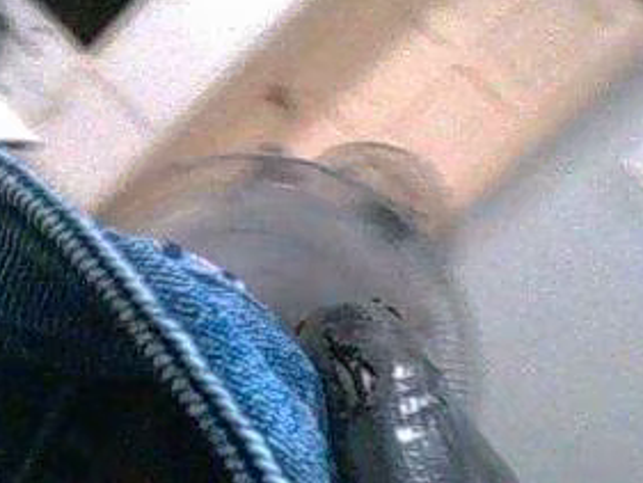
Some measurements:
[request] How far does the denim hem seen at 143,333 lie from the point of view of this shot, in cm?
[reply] 6.2
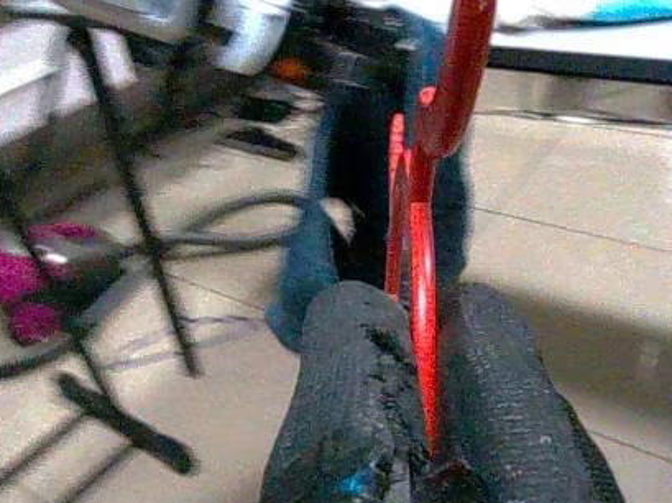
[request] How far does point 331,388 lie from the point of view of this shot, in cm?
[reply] 6.6
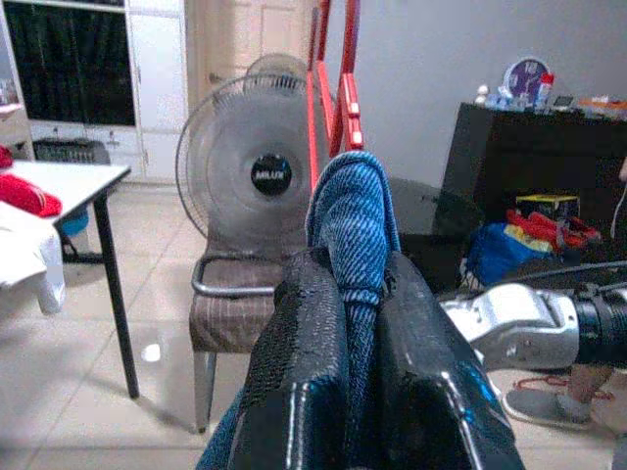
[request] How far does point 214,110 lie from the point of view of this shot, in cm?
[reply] 90.3
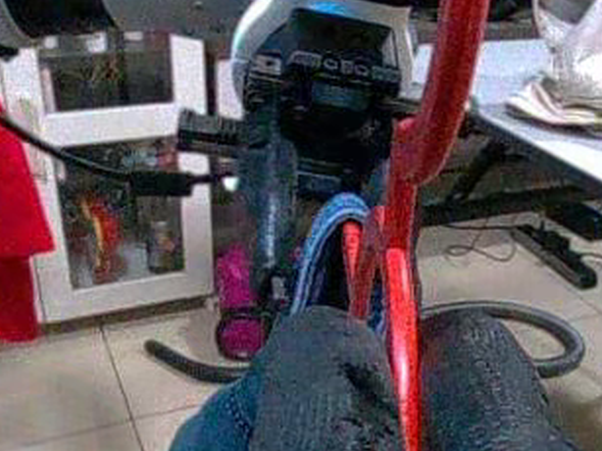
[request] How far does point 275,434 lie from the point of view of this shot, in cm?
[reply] 6.8
